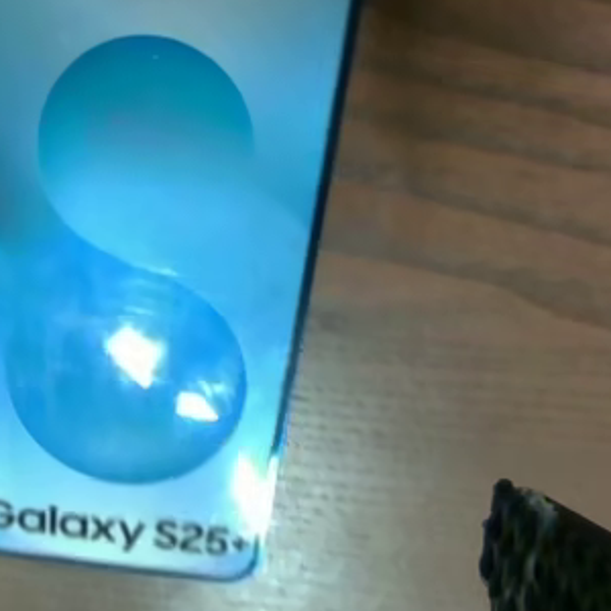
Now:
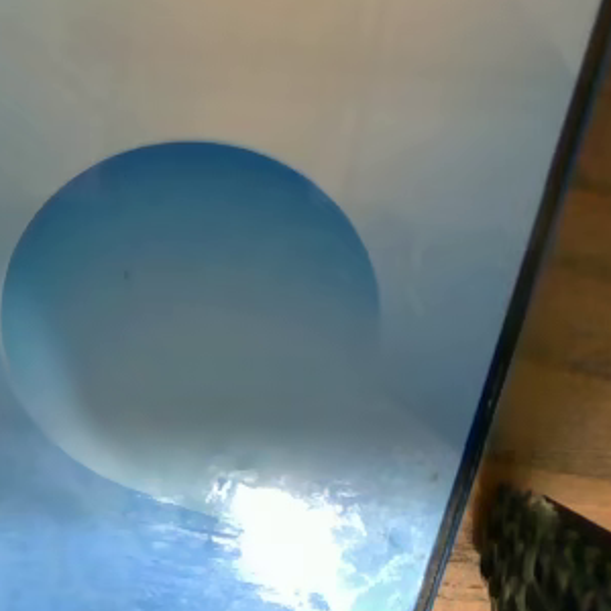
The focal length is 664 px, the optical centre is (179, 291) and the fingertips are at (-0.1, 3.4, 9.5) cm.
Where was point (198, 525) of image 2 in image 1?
[153, 284]
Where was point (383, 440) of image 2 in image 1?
[257, 223]
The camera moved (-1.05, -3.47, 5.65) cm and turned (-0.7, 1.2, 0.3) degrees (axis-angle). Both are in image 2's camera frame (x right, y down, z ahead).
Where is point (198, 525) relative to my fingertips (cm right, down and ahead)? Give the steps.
In image 1: (153, 284)
Lens distortion: small
With the camera's turn undone = (153, 284) rotated by (0.7, -1.2, -0.3) degrees = (139, 276)
Shift in y = 276 - 525 = -249 px
Pixels from centre = 276 - 291 = -15 px
Depth = (focal length · move down - pixels from centre · move ahead) / shift = (664 · (-3.47) - (-15) · 5.65) / (-249) = (-2304.08 - (-84.75)) / (-249) = -2219.33 / (-249) = 8.9 cm
Right of the camera = (x - centre x) · depth / focal length = (198 - 179) · 8.9 / 664 = 0.3 cm
Down from the camera = (y - centre y) · depth / focal length = (525 - 291) · 8.9 / 664 = 3.1 cm
From the fingertips = (right, down, depth) - fingertips = (0.3, 3.1, 8.9) - (-0.1, 3.4, 9.5) = (0.4, -0.3, -0.6) cm
Between the fingers? yes
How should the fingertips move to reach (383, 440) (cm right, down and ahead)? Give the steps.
In image 1: (257, 223)
Lens distortion: small
With the camera's turn undone = (257, 223) rotated by (0.7, -1.2, -0.3) degrees = (243, 215)
Shift in y = 215 - 440 = -225 px
Pixels from centre = 215 - 291 = -76 px
Depth = (focal length · move down - pixels from centre · move ahead) / shift = (664 · (-3.47) - (-76) · 5.65) / (-225) = (-2304.08 - (-429.4)) / (-225) = -1874.68 / (-225) = 8.3 cm
Right of the camera = (x - centre x) · depth / focal length = (383 - 179) · 8.3 / 664 = 2.6 cm
Down from the camera = (y - centre y) · depth / focal length = (440 - 291) · 8.3 / 664 = 1.9 cm
From the fingertips = (right, down, depth) - fingertips = (2.6, 1.9, 8.3) - (-0.1, 3.4, 9.5) = (2.7, -1.5, -1.2) cm
Between the fingers? no
